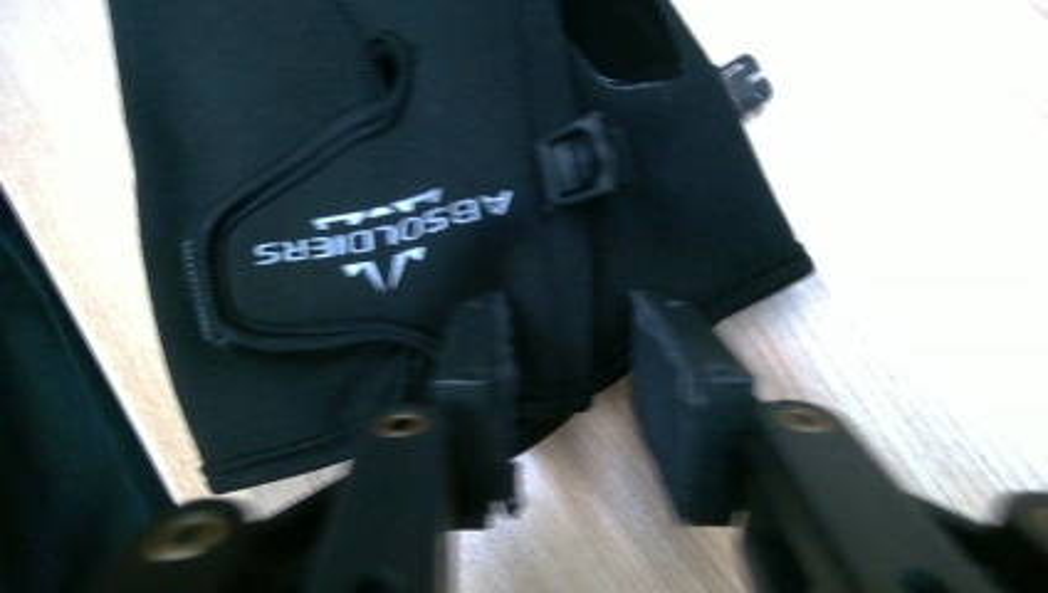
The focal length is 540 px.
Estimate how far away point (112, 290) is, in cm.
13.8
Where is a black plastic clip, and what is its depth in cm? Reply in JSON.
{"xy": [745, 80], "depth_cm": 11.7}
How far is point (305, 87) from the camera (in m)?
0.101
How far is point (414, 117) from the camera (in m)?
0.098
